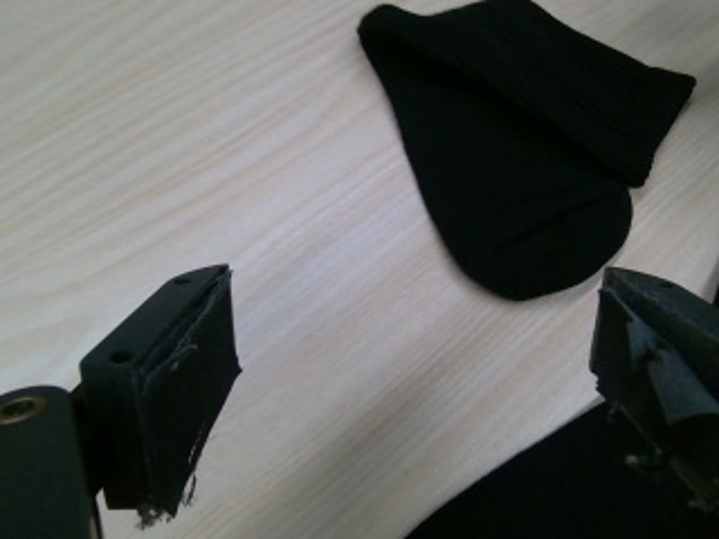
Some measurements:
> is the surface at (502, 169) more distant from the lens than the surface at (30, 457)
Return a boolean.
True
> is the surface at (619, 194) more distant from the lens than the surface at (138, 322)
Return a boolean.
True
> is the surface at (205, 355) more distant from the lens than the surface at (64, 342)
Return a boolean.
False
> What's the distance to the surface at (477, 196) from the camera position?
Approximately 19.3 cm
